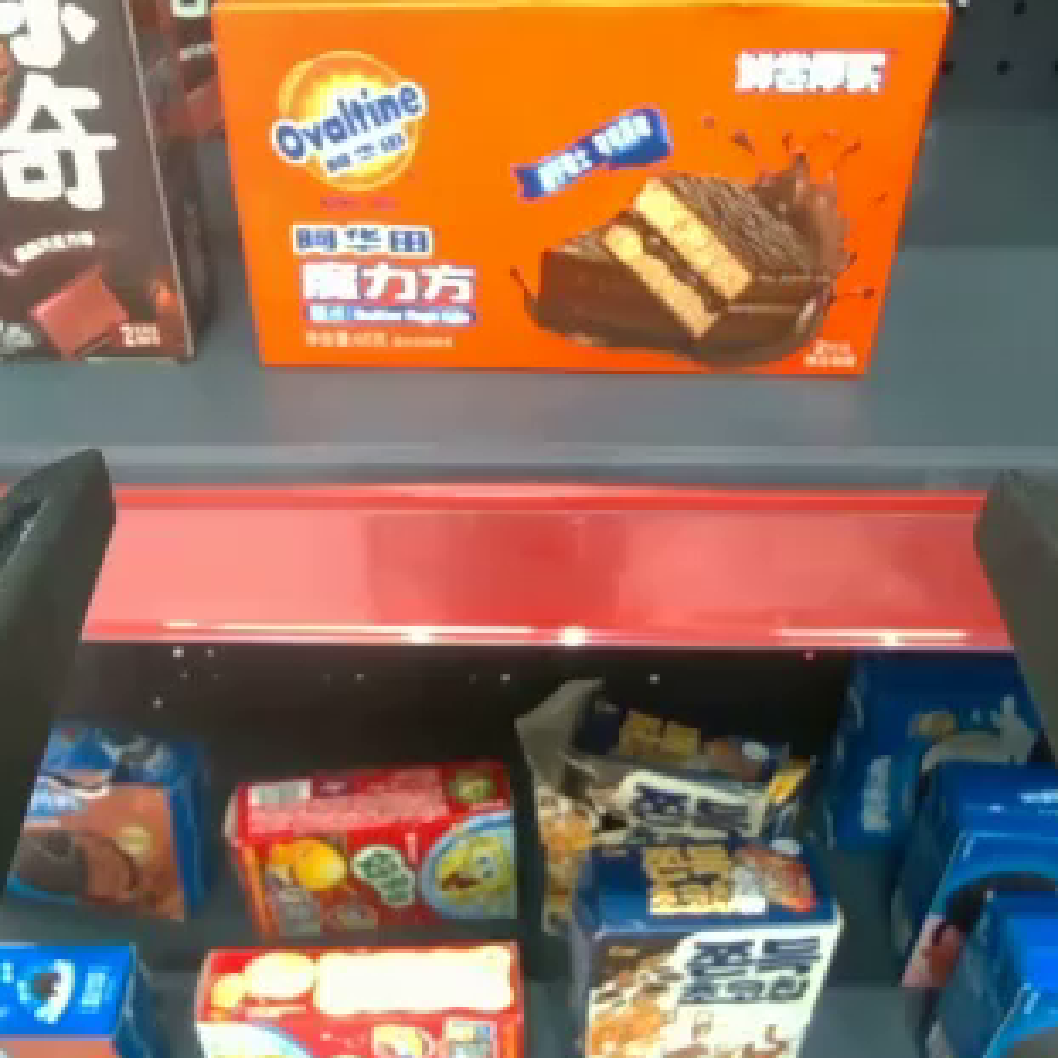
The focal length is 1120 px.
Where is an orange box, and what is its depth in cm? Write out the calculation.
Location: (573, 161)
Edge pixels: (233, 171), (910, 168)
Apparent size = √((910 − 233)² + (171 − 168)²) = 677 px
Physical size ≈ 16.3 cm
Distance from the camera = focal length × physical size ÷ apparent size = 1120 × 16.3 ÷ 677 = 27.0 cm
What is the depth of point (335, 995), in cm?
47.7
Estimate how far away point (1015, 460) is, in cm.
27.4
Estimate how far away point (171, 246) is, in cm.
28.8
